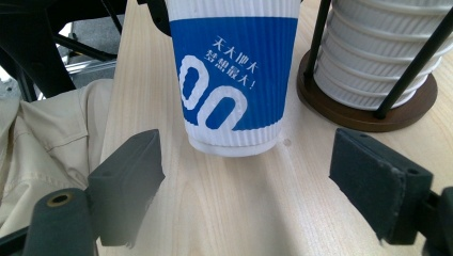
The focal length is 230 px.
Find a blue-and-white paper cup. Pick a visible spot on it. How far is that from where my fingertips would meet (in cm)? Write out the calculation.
Where the fingertips would meet: at (244, 141), depth ~ 11.2 cm
Blue-and-white paper cup: at (233, 34), depth ~ 9.8 cm
Forward = object depth - fingertip depth = 9.8 - 11.2 = -1.4 cm
Right of the fingertips ~ -0.6 cm
Down from the fingertips ~ -4.6 cm
Distance = sqrt(forward**2 + right**2 + down**2) = sqrt((-1.4)**2 + (-0.6)**2 + (-4.6)**2) = 4.8 cm
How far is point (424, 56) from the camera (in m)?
0.12
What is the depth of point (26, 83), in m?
1.07
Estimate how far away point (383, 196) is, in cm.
6.9
